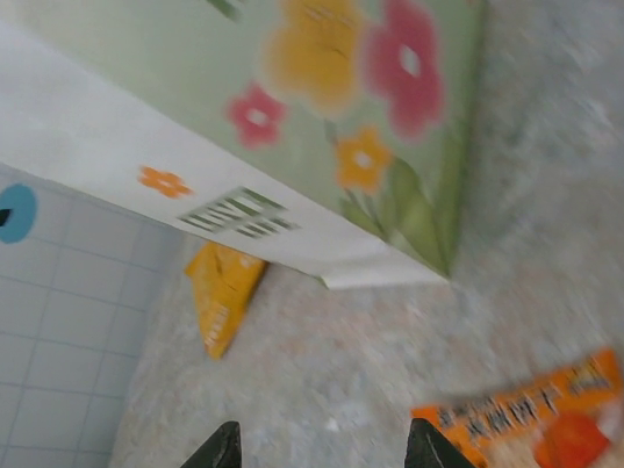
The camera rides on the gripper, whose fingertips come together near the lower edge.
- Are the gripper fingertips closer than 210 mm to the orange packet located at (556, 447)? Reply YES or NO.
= YES
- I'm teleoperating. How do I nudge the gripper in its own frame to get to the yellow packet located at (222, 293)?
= left 94 mm, down 128 mm and forward 310 mm
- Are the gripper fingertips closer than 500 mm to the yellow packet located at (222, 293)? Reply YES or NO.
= YES
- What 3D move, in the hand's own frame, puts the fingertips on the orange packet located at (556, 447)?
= right 95 mm, down 69 mm and forward 66 mm
